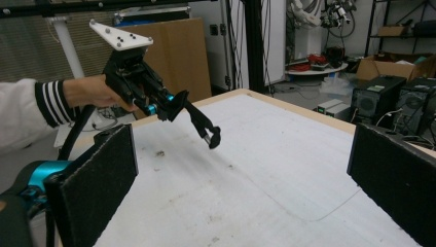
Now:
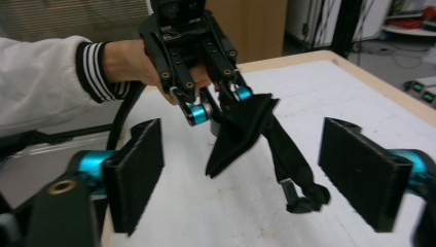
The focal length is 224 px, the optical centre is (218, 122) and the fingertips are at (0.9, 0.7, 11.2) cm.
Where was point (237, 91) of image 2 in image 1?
[167, 96]
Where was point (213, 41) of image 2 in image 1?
[148, 74]
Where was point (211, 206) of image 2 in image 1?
[165, 213]
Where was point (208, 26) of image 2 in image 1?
[144, 67]
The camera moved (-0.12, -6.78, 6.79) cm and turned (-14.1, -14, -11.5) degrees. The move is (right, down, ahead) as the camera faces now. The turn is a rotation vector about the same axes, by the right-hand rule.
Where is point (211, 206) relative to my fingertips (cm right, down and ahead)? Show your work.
Same point in image 1: (165, 213)
Lens distortion: small
Without the rotation = (165, 213) rotated by (14.1, 14, 11.5) degrees = (212, 146)
Disparity in y = 146 - 206 = -60 px
Pixels from centre = 146 - 122 = 24 px
Depth = (focal length * move down - pixels from centre * move ahead) / disparity = (224 * (-6.78) - 24 * 6.79) / (-60) = (-1518.72 - 162.96) / (-60) = -1681.68 / (-60) = 28.0 cm
Right of the camera = (x - centre x) * depth / focal length = (211 - 218) * 28.0 / 224 = -0.9 cm
Down from the camera = (y - centre y) * depth / focal length = (206 - 122) * 28.0 / 224 = 10.5 cm
Offset = (right, down, depth) - fingertips = (-0.9, 10.5, 28.0) - (0.9, 0.7, 11.2) = (-1.8, 9.8, 16.8) cm
Would the fingertips close on that exact spot? no
